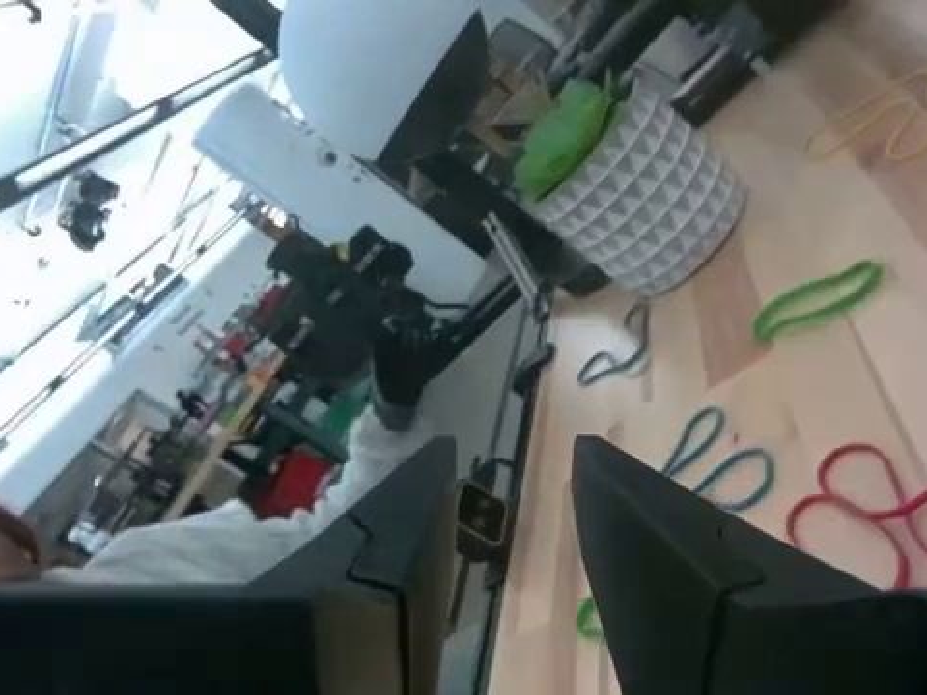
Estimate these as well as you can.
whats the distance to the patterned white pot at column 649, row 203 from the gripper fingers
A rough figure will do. 0.40 m.
